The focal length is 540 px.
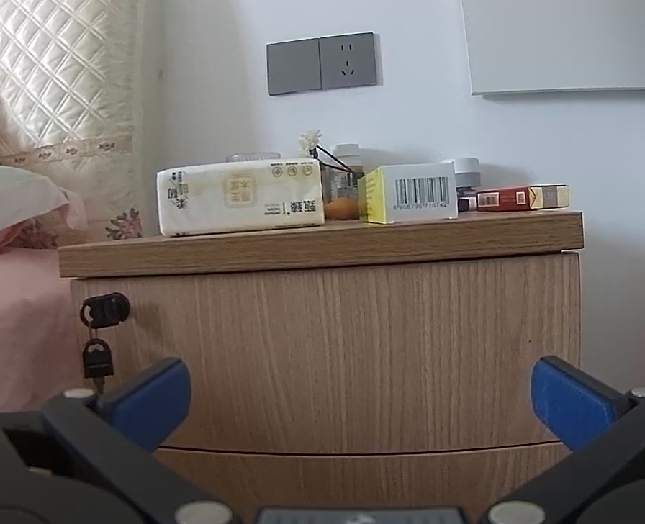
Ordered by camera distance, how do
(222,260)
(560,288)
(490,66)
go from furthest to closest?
1. (490,66)
2. (222,260)
3. (560,288)

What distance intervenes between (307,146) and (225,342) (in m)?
0.38

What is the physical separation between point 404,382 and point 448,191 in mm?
133

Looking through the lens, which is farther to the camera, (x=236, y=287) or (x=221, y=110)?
(x=221, y=110)

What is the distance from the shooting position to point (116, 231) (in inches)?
28.62

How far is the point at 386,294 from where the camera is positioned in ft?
1.16

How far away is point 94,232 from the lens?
2.357 feet

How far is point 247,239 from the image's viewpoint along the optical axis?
0.36 metres

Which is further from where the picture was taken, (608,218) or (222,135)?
(222,135)

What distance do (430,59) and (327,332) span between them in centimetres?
53.4

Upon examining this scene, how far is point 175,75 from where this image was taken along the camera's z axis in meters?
0.81

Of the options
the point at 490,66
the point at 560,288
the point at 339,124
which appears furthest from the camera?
the point at 339,124

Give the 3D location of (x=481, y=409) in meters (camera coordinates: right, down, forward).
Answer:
(0.109, 0.103, 0.352)

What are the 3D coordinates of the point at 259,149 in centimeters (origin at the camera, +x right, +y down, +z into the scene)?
(-9.7, -17.1, 80.2)

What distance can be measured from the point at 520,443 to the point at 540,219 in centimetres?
16.0

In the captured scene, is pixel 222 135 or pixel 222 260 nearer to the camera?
pixel 222 260

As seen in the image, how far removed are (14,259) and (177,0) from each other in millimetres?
523

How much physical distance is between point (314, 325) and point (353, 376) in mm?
44

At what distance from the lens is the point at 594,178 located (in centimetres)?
71.3

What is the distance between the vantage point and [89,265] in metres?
0.38

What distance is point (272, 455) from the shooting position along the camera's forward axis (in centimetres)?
38.3

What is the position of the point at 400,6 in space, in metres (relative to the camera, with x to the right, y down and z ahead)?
(0.114, -0.385, 0.739)

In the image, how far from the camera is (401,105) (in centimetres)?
75.7
